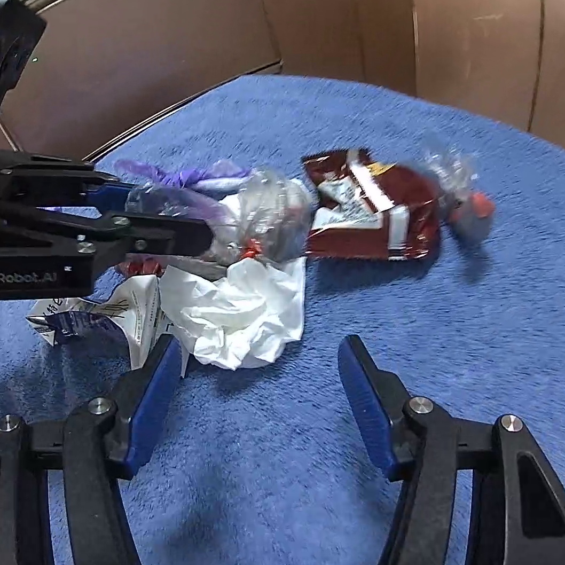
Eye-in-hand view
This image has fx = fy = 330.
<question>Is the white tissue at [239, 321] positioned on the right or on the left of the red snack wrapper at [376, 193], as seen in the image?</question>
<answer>Left.</answer>
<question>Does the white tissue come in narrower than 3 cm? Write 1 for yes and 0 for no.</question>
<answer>0</answer>
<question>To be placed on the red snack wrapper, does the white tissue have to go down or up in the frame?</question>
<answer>Up.</answer>
